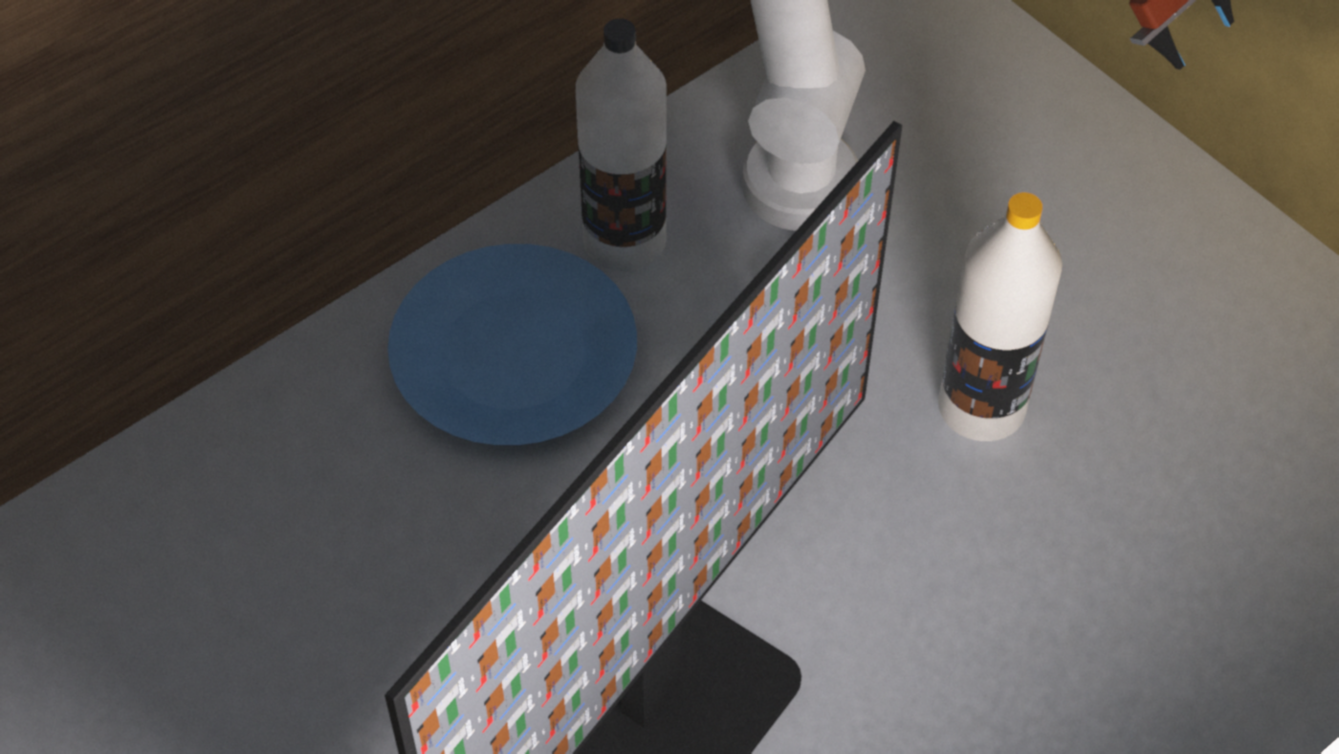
Looking through the camera, the bottle @ [999, 323] is about 1.94 meters away.
The plate @ [512, 343] appears at a camera distance of 2.16 meters.
Along the optical axis, the spot at [730, 46] is offset behind the spot at [1264, 246] by 0.50 meters.
The distance from the camera to the spot at [590, 134] is 2.06 meters.
The plate @ [512, 343] and the bottle @ [999, 323] sit about 0.51 meters from each other.
The spot at [1098, 354] and the spot at [590, 134] are 0.56 meters apart.
A straight line from the spot at [618, 268] to the spot at [730, 46] would be 0.62 meters long.
